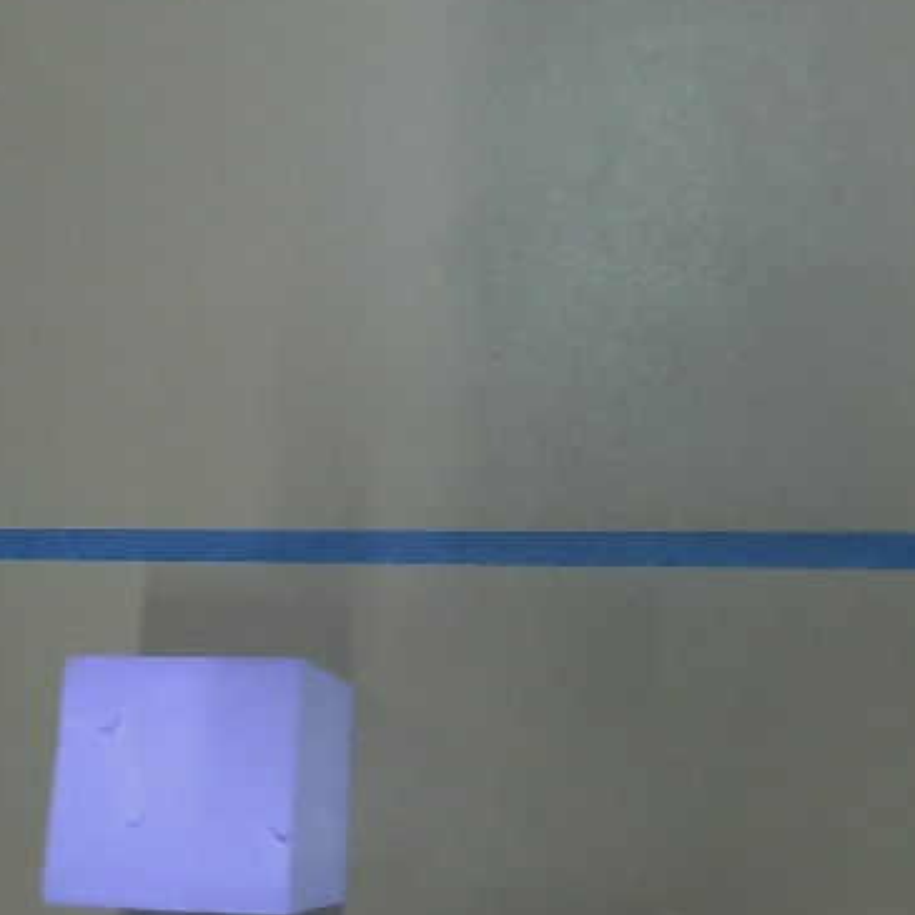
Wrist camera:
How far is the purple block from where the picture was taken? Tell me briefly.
It's about 11.2 inches away.

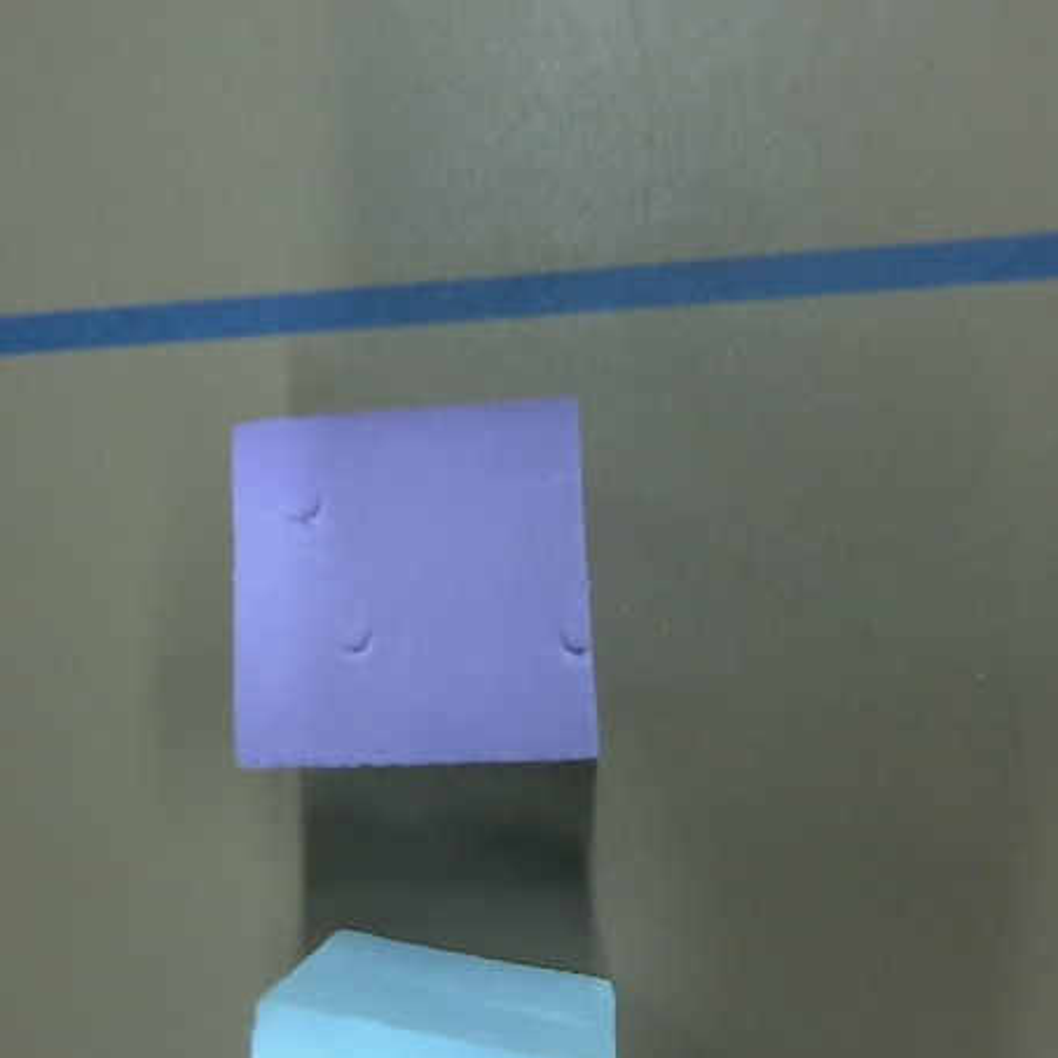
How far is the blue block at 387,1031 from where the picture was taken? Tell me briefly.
It's about 7.7 inches away.

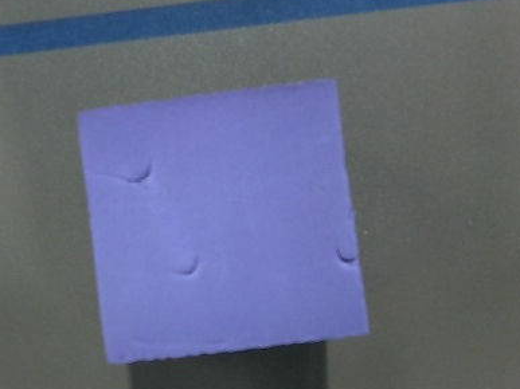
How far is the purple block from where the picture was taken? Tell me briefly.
It's about 5.6 inches away.

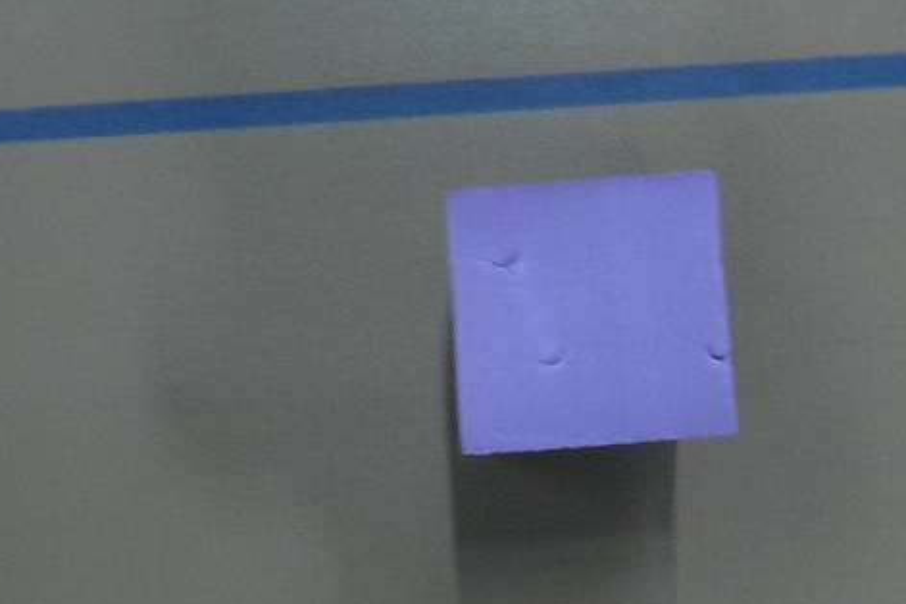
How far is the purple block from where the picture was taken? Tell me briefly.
It's about 7.5 inches away.

